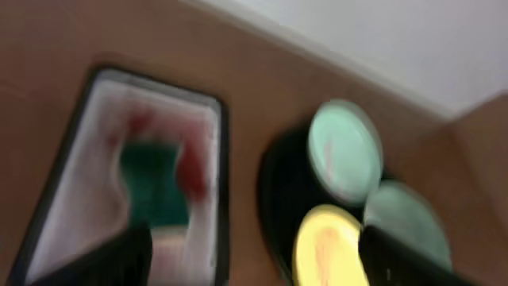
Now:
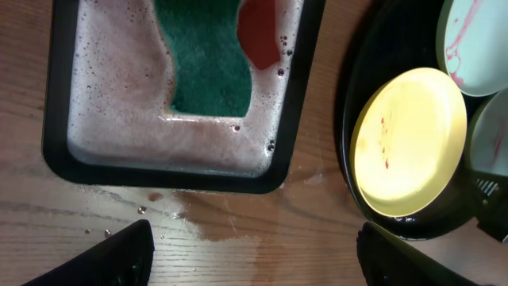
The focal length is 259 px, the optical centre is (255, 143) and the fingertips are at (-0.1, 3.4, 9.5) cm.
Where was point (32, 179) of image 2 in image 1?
out of view
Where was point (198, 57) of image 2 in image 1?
[147, 194]
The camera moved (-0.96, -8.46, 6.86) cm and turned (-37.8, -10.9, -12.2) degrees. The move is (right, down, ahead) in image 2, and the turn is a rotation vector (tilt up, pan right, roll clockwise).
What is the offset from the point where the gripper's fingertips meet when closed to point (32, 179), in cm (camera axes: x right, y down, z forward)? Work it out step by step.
Same point in image 1: out of view, so can't triangulate
Estimated depth: about 20.4 cm
Right of the camera: about -17.9 cm
Down from the camera: about 2.8 cm
Offset = (right, down, depth) - fingertips = (-17.9, 2.8, 20.4) - (-0.1, 3.4, 9.5) = (-17.8, -0.6, 10.9) cm
Would closing now pinch that exact spot? no
